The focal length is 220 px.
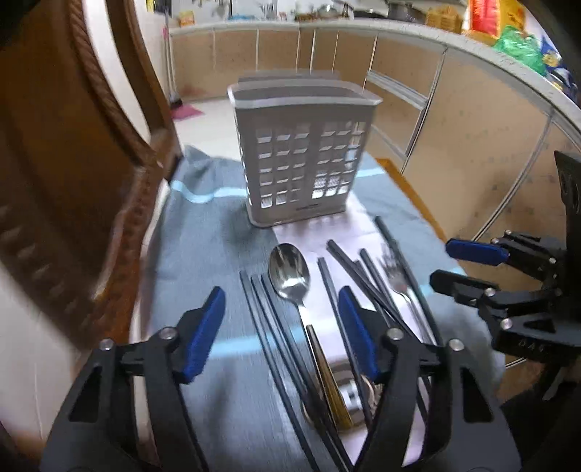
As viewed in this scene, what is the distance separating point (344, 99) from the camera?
0.169 meters

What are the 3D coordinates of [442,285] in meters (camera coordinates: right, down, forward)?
(0.110, 0.035, 0.120)

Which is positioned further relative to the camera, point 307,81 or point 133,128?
point 307,81

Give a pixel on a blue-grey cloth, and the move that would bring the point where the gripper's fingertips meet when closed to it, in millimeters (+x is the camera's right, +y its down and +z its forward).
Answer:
(203, 254), offset (-85, -13, 106)

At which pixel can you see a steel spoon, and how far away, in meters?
(290, 272), 0.215 meters

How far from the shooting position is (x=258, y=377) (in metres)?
0.160

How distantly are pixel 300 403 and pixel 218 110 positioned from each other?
1910 millimetres

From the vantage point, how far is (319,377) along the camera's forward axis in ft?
0.526

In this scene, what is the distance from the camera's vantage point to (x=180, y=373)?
5.7cm

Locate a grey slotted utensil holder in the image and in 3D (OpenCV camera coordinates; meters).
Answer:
(305, 152), at (0.025, -0.081, 0.211)

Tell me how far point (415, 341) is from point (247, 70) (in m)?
2.181

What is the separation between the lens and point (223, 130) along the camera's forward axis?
133.3 cm

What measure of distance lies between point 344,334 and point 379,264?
3.63 inches

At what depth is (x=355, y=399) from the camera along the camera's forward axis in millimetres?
145

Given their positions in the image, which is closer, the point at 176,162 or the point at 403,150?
the point at 176,162

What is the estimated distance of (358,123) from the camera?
0.197m

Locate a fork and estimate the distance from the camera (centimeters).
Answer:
(399, 287), 21.3 centimeters

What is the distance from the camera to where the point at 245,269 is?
0.228 m

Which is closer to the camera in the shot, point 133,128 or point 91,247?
point 91,247

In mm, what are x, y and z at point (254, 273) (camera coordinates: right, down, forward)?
(-27, 40, 225)

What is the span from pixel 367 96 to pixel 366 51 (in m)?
0.948
